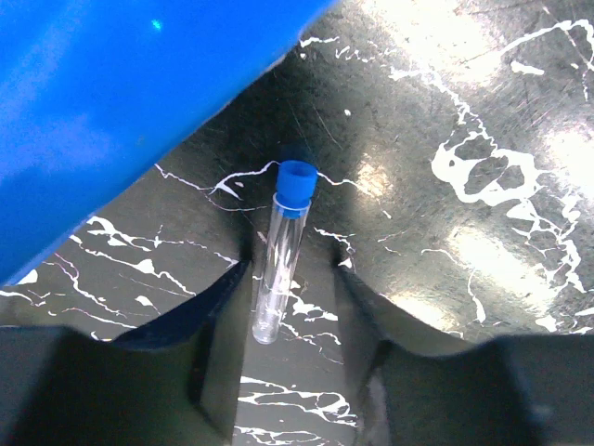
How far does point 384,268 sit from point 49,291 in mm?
145

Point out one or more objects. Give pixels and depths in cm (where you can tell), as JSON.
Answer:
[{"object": "blue bin", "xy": [112, 111]}, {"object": "bench", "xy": [464, 186], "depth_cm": 13.0}]

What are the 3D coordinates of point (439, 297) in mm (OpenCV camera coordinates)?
(64, 32, 164)

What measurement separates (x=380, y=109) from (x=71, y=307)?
0.155 m

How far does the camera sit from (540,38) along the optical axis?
0.337ft

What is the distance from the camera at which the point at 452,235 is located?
0.470ft

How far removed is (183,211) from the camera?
0.440 ft

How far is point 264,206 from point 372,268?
5.4 cm

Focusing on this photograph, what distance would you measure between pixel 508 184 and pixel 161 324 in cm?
12.4

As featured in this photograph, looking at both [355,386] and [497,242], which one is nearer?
[355,386]

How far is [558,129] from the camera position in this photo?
11.9cm

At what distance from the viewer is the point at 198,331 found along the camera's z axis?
3.01 inches

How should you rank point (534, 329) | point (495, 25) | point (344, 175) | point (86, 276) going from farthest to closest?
point (534, 329) → point (86, 276) → point (344, 175) → point (495, 25)

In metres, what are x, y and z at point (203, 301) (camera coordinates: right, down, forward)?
(-0.026, 0.021, 0.099)

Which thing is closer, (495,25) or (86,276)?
(495,25)

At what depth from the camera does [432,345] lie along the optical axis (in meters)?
0.070

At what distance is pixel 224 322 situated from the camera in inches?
3.51

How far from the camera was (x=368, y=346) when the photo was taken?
0.086 m
